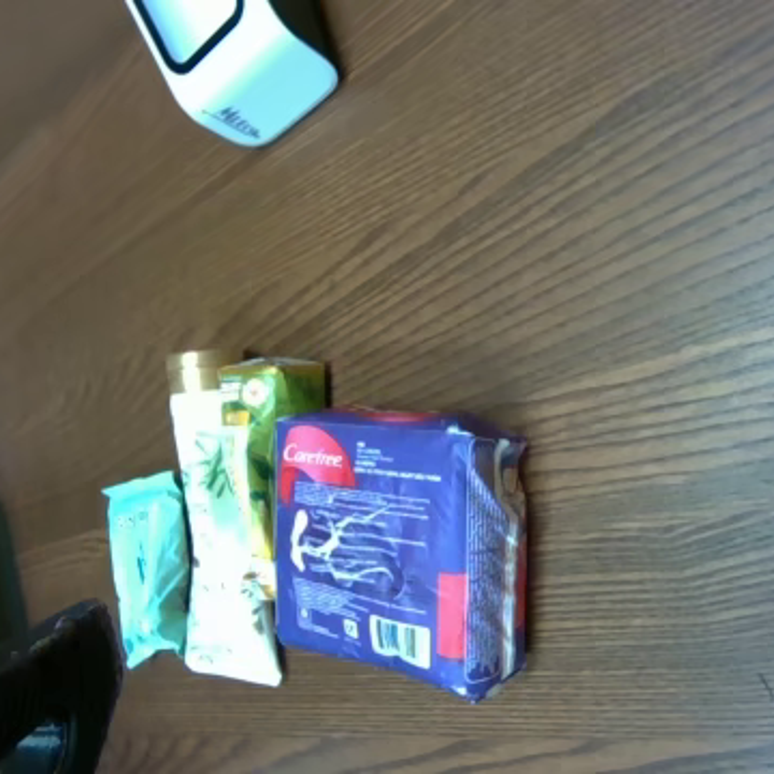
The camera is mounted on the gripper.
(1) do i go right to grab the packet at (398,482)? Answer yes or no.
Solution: no
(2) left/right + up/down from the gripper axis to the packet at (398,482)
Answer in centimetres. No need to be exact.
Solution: 3 cm left, 10 cm down.
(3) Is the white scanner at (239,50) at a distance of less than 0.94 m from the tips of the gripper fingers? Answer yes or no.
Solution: yes
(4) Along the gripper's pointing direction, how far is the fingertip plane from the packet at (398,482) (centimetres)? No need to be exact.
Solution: 20 cm forward.
